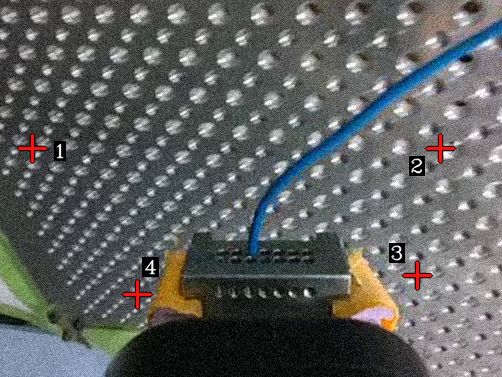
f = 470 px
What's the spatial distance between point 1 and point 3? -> 25.6 cm
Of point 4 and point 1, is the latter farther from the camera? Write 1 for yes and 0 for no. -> 0
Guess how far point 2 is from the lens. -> 21.3 cm
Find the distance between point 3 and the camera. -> 26.5 cm
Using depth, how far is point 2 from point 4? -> 27.3 cm
